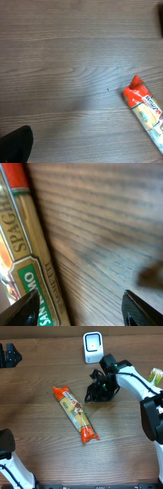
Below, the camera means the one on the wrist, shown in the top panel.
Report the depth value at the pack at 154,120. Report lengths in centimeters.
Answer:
~35.9 centimeters
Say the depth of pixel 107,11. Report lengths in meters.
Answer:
~0.446 meters
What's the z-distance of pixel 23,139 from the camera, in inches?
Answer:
~3.5 inches
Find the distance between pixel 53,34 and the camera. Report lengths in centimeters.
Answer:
~44.0 centimeters
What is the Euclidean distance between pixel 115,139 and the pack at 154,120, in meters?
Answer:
~0.127 meters
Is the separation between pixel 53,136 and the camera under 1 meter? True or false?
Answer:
True
